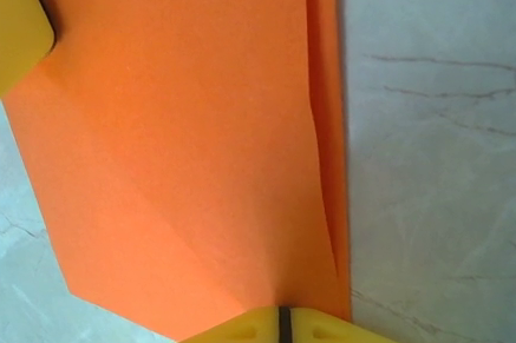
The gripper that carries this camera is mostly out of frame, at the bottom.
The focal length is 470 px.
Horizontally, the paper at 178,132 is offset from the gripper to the left.
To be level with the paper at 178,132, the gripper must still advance 1.3 centimeters.
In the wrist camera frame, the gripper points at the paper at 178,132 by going up.
